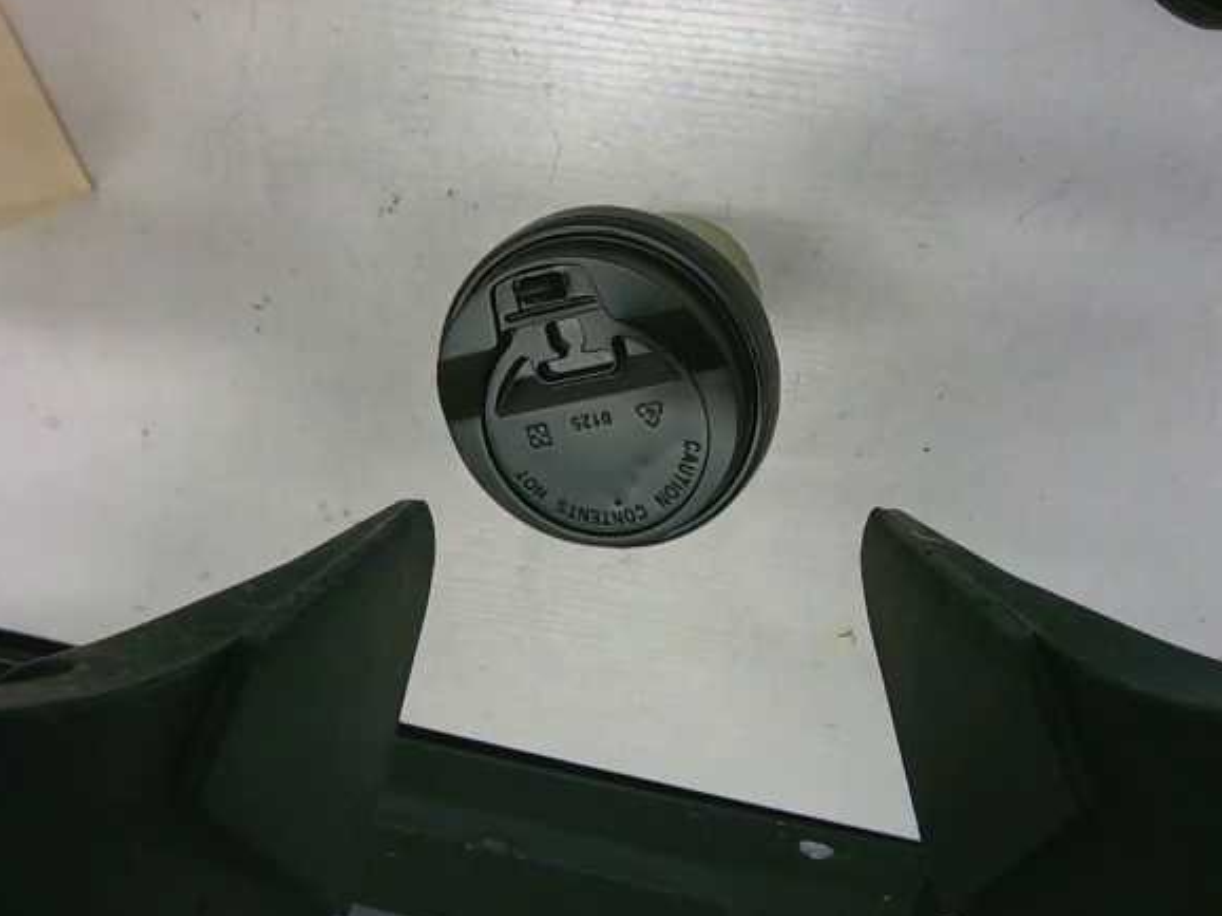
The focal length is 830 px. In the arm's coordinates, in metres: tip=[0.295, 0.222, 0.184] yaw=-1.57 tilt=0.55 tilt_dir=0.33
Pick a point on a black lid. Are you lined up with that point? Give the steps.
Black lid: pixel (611, 355)
Spot straight below the gripper: (693, 417)
Error right in the image ≈ -0.020 m
Error up in the image ≈ 0.014 m
Image right, in the arm's axes = (cos(yaw), sin(yaw)) = (cos(-1.57), sin(-1.57)) = (0.001, -1.000)
Image up, in the arm's axes = (-sin(yaw), cos(yaw)) = (1.000, 0.001)
Move = error right × image right + error up × image up = -0.020 × (0.001, -1.000) + 0.014 × (1.000, 0.001) = (0.014, 0.020) m
Target = tip + move = (0.295, 0.222) + (0.014, 0.020) = (0.309, 0.242) m
Length of the move = √(0.014² + 0.020²) = 0.024 m
Lined up (within 0.02 m)? 0.024 ≥ 0.02, so no
